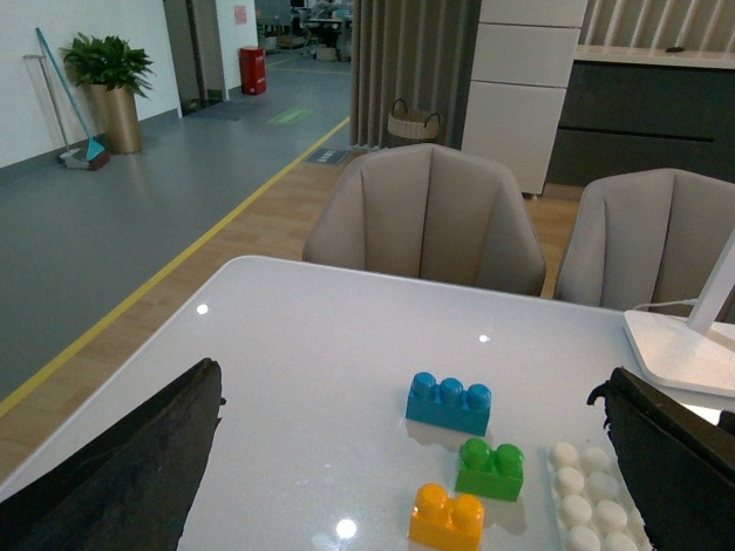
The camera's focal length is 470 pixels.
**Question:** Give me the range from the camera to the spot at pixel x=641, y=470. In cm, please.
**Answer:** 8.5 cm.

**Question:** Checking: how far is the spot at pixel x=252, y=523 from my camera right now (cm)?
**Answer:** 44.9 cm.

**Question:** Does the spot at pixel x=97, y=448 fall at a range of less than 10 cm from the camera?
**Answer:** Yes.

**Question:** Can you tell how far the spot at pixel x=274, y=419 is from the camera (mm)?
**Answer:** 567 mm.

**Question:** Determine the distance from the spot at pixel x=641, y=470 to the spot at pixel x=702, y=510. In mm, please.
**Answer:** 12 mm.

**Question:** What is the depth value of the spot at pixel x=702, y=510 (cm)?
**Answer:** 7.3 cm.

